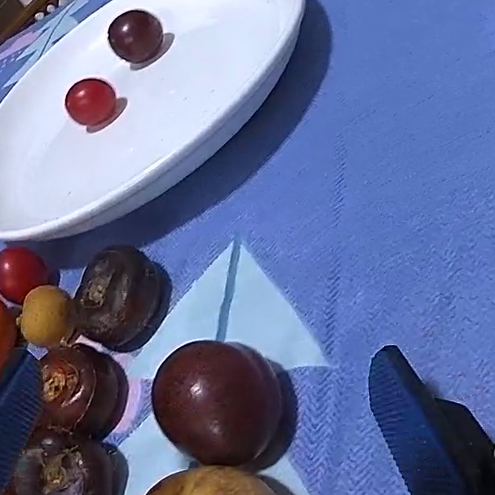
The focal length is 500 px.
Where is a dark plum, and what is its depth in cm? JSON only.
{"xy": [217, 403], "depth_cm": 13.3}
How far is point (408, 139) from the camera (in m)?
0.197
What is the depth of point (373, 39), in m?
0.246
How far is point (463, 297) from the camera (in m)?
0.147
